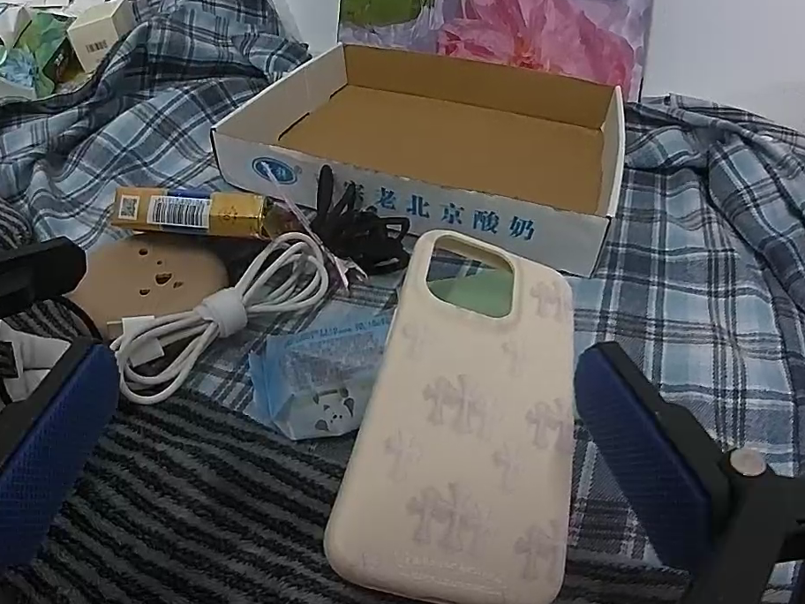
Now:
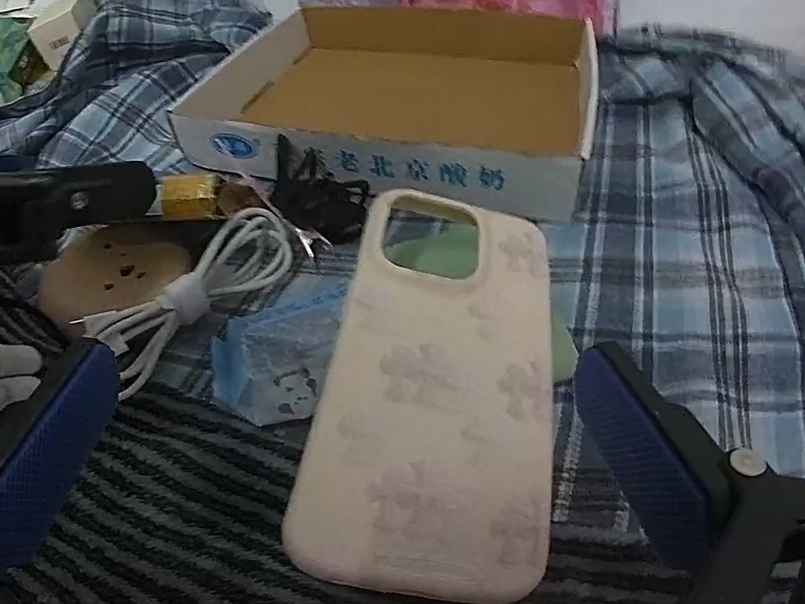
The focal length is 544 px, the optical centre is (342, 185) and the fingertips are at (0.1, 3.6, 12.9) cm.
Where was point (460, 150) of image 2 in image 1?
[494, 199]
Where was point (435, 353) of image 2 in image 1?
[471, 383]
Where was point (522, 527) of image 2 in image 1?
[543, 546]
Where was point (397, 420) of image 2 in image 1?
[435, 442]
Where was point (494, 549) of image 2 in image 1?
[518, 565]
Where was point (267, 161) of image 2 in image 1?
[306, 189]
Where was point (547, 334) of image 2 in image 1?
[571, 374]
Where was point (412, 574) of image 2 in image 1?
[444, 583]
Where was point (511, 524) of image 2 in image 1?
[533, 543]
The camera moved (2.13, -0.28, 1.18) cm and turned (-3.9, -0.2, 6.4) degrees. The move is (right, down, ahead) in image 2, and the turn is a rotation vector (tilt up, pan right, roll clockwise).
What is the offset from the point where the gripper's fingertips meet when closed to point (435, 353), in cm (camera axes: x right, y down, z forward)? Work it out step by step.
Match in image 1: (471, 383)
Lens distortion: too large to triangulate
Depth: about 16.1 cm
Right of the camera: about 2.9 cm
Down from the camera: about 5.2 cm
Offset = (right, down, depth) - fingertips = (2.9, 5.2, 16.1) - (0.1, 3.6, 12.9) = (2.8, 1.6, 3.2) cm
Between the fingers? no
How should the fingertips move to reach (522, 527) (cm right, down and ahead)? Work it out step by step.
Match in image 1: (543, 546)
Lens distortion: too large to triangulate
Depth: about 12.0 cm
Right of the camera: about 4.9 cm
Down from the camera: about 9.3 cm
Offset = (right, down, depth) - fingertips = (4.9, 9.3, 12.0) - (0.1, 3.6, 12.9) = (4.8, 5.7, -0.9) cm
Between the fingers? no
